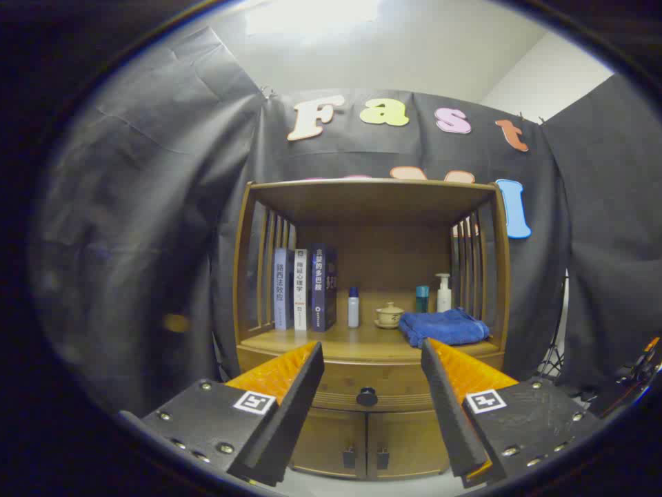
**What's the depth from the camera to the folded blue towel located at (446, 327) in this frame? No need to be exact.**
Approximately 40 cm.

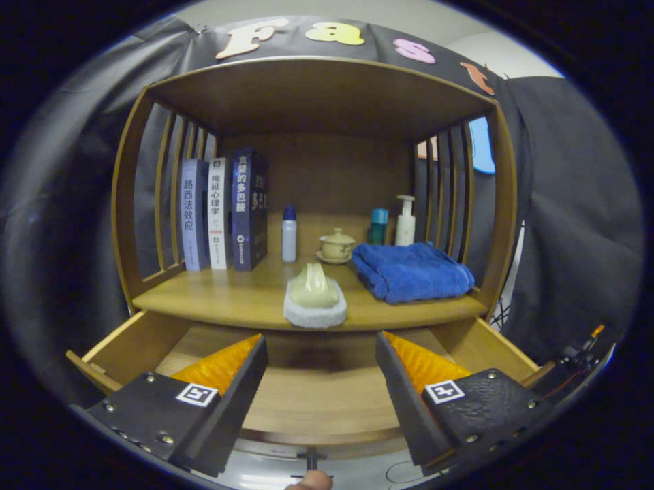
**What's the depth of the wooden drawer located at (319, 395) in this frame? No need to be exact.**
Approximately 24 cm.

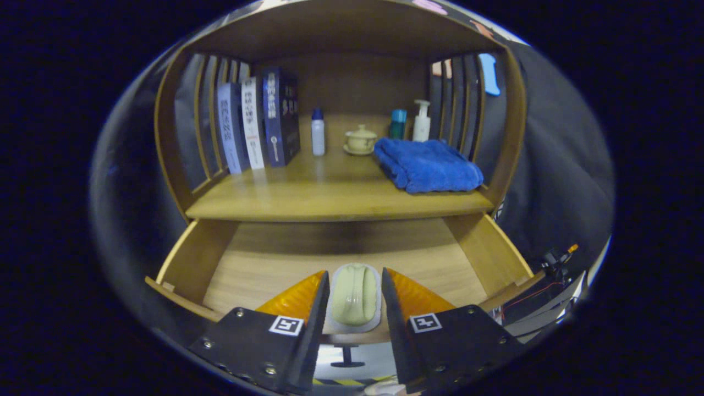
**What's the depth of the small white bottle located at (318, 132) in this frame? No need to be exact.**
Approximately 39 cm.

